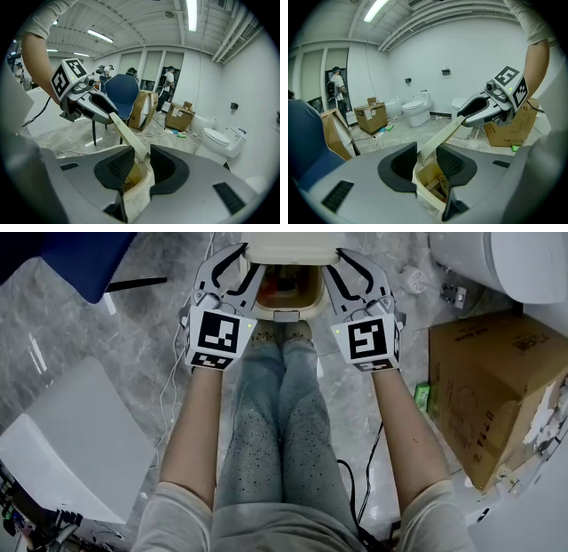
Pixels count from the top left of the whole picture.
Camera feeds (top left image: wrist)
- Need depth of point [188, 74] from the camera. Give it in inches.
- Point [188, 74] sits about 78.1 inches away.
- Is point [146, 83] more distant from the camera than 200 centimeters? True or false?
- True.
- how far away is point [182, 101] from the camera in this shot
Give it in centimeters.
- I'd say 229.6 centimeters.
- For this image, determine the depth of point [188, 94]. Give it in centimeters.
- 213.6 centimeters or so.
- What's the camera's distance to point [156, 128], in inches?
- Maybe 55.1 inches.
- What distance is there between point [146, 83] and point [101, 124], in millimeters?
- ~2725 millimeters
